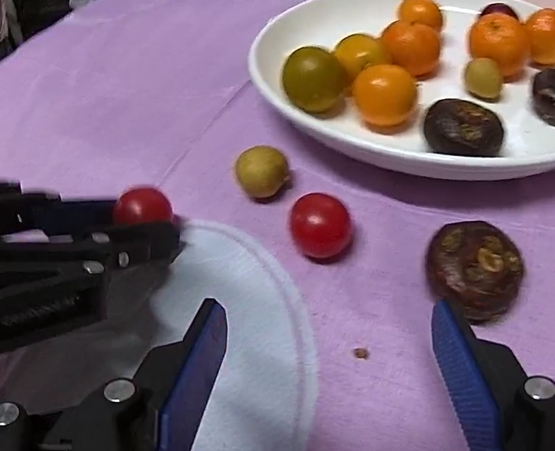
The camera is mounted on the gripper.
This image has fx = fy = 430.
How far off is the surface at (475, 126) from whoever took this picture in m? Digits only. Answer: 0.184
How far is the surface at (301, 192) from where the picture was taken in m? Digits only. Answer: 0.219
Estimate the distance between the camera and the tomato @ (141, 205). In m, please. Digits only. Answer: 0.194
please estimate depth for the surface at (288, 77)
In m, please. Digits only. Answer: 0.232
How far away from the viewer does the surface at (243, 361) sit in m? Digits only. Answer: 0.164
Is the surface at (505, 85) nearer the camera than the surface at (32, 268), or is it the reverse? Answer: surface at (32, 268)
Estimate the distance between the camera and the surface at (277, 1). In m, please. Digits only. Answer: 0.394
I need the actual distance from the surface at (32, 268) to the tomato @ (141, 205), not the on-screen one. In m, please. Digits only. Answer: 0.081
